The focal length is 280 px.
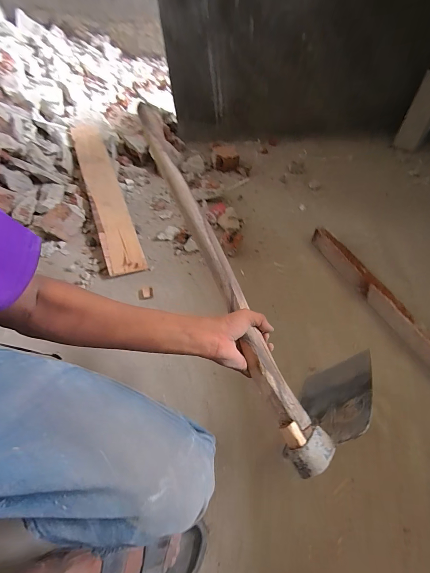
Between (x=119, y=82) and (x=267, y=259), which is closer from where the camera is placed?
(x=267, y=259)

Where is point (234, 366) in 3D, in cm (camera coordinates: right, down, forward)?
(3.1, 11.7, 38.4)

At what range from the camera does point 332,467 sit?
0.464 m

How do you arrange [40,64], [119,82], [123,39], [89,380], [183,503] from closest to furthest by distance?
[183,503], [89,380], [40,64], [119,82], [123,39]

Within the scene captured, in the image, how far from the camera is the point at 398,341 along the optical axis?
24.52 inches

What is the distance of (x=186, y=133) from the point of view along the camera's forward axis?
134.6 centimetres

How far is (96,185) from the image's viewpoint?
107.2cm

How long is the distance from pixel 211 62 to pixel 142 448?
1.244 metres

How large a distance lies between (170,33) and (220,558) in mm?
1440

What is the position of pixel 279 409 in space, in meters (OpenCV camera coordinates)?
(0.096, 0.180, 0.375)

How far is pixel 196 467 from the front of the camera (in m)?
0.276

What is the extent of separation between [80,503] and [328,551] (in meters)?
0.422

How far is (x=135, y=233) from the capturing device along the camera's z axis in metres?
0.946

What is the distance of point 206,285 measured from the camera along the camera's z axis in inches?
32.26

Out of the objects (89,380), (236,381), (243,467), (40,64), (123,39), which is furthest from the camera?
(123,39)

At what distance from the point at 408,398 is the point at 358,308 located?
0.830ft

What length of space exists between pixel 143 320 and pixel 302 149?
3.835 feet

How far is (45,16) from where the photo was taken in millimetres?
1798

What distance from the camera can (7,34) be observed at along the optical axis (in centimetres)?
137.5

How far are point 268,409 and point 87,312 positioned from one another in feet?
1.270

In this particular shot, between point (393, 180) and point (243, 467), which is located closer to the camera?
point (243, 467)

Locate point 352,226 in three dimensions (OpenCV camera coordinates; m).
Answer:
(0.483, -0.196, 0.941)

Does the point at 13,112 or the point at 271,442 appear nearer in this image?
the point at 271,442
